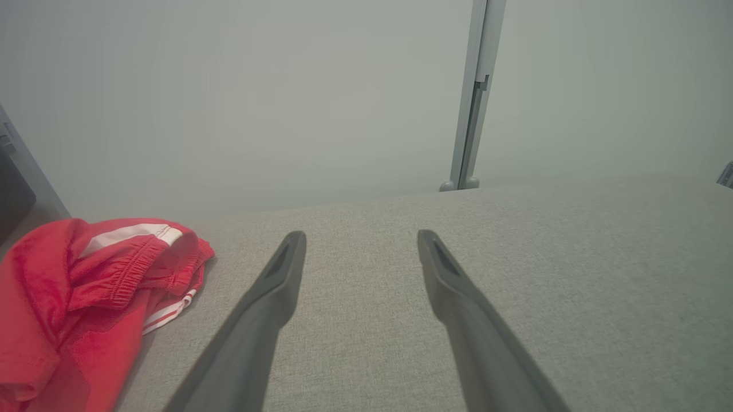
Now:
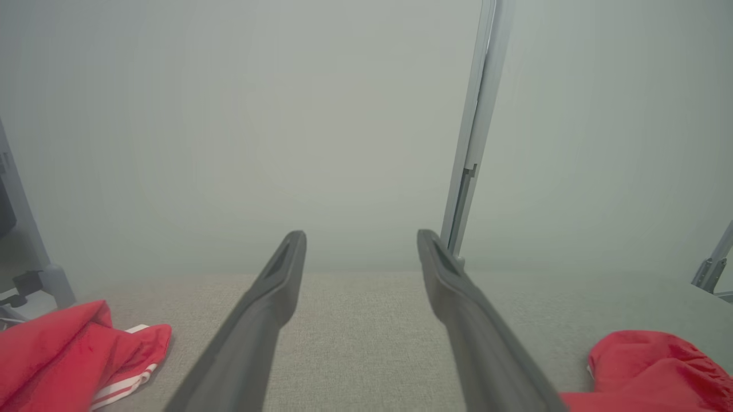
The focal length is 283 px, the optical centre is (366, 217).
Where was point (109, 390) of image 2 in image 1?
[156, 316]
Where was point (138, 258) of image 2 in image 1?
[159, 211]
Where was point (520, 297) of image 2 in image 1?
[537, 204]
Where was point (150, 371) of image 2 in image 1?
[191, 295]
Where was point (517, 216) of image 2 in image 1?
[532, 130]
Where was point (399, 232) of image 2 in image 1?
[410, 158]
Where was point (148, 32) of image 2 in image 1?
out of view
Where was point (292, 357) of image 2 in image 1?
[319, 273]
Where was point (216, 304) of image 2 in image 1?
[240, 237]
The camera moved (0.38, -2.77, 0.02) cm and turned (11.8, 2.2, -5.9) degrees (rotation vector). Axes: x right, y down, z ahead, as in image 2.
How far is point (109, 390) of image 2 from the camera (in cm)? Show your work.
Same point in image 1: (156, 316)
Lens distortion: too large to triangulate
Depth by eye ≈ 23.3 cm
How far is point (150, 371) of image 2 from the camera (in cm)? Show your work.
Same point in image 1: (191, 295)
Lens distortion: too large to triangulate
Depth by eye ≈ 24.9 cm
